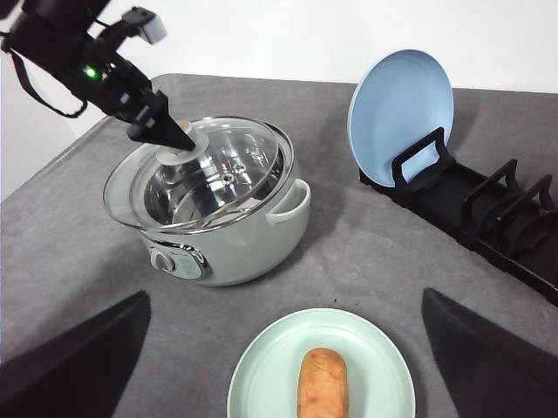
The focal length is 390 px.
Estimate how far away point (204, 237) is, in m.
0.477
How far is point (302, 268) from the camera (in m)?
0.568
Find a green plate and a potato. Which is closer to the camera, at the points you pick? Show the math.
Green plate: pixel (262, 383), depth ≈ 45.9 cm
Potato: pixel (323, 381), depth ≈ 40.0 cm
Compare the depths: 40.0 < 45.9
Closer: potato
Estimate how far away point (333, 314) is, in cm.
48.5
